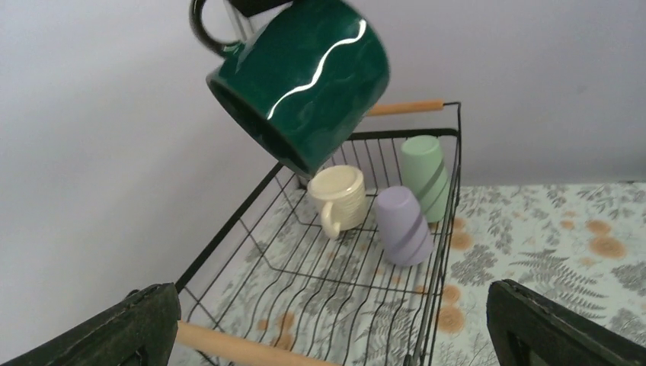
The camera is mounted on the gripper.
**Is the cream mug near [335, 187] narrow enough for fingers limited to a 2 in opening?
[A] No [B] Yes**
A

**Which way, closer to the camera or farther from it, must the dish rack near [326, 278] be carried to arrive at the dark green mug near [299, 80]?
[A] closer [B] farther**
A

**to bring the cream mug near [335, 187] to the dark green mug near [299, 80], closer to camera or farther from camera?
[A] farther [B] closer**
B

**is the dish rack near [326, 278] down or up from the cream mug near [335, 187] in the frame
[A] up [B] down**
B

**Using the dish rack near [326, 278] as the origin, is the dark green mug near [299, 80] up or down along the image's vertical axis?
[A] up [B] down**
A

